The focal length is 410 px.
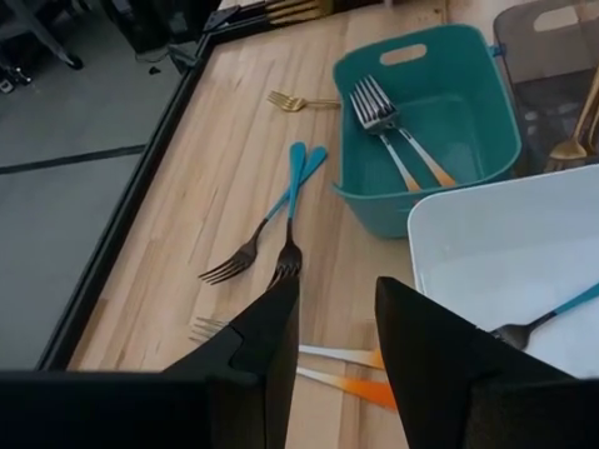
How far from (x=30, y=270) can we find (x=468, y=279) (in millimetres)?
2155

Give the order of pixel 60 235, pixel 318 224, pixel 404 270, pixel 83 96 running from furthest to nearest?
pixel 83 96, pixel 60 235, pixel 318 224, pixel 404 270

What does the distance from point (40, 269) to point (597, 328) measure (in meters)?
2.174

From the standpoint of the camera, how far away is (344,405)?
0.304 metres

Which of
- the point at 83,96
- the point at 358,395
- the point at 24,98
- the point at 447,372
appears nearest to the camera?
the point at 447,372

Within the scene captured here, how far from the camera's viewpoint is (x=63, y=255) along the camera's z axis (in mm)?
1916

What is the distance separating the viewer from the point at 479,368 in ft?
0.196

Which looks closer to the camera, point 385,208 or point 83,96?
point 385,208

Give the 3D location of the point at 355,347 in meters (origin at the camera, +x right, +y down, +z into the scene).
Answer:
(0.046, 0.100, 0.327)

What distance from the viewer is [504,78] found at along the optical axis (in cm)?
33.9

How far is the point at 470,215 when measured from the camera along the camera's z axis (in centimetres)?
29.3

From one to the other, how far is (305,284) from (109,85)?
119.11 inches

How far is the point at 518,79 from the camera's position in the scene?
1.395 ft

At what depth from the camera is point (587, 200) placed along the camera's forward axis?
0.887 ft

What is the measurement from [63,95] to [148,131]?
1.221 m

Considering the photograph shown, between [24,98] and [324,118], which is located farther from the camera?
[24,98]

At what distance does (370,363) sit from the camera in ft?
1.029

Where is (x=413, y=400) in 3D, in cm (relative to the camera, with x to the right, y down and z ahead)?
(2.3, 3.6, 8.1)

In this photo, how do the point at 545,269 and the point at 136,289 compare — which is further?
the point at 136,289

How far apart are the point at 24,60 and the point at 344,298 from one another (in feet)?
13.934

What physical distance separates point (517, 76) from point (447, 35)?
0.093 m

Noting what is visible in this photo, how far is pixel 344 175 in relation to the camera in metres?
0.370

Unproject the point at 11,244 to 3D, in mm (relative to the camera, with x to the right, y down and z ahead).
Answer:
(-1498, 105, 2120)
